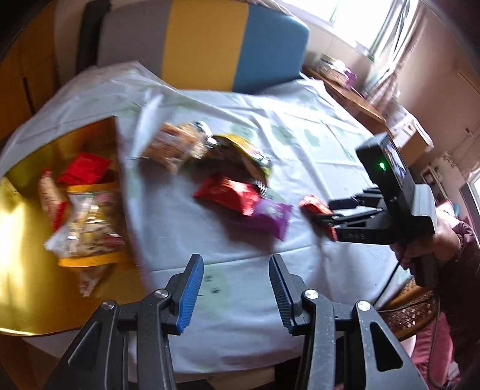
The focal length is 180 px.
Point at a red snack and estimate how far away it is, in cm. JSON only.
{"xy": [235, 195], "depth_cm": 21.7}
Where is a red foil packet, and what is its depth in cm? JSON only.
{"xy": [310, 202], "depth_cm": 26.8}
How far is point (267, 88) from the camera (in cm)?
84.6
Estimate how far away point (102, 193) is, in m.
0.171
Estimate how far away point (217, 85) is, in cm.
80.0
